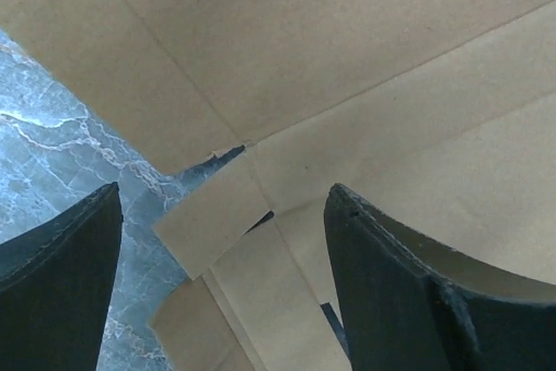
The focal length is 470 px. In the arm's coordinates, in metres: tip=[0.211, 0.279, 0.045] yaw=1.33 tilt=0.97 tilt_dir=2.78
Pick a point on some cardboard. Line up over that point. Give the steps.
Cardboard: at (418, 32)
Spot straight below the gripper: (216, 191)
Error right in the image ≈ 0.056 m
Error up in the image ≈ 0.049 m
Image right, in the arm's axes = (cos(yaw), sin(yaw)) = (cos(1.33), sin(1.33)) = (0.238, 0.971)
Image up, in the arm's axes = (-sin(yaw), cos(yaw)) = (-0.971, 0.238)
Move = error right × image right + error up × image up = 0.056 × (0.238, 0.971) + 0.049 × (-0.971, 0.238) = (-0.034, 0.066) m
Goal = tip + move = (0.211, 0.279) + (-0.034, 0.066) = (0.177, 0.345) m
Distance to move = √((-0.034)² + 0.066²) = 0.074 m
Lined up to begin with (within 0.02 m)? 0.074 ≥ 0.02, so no
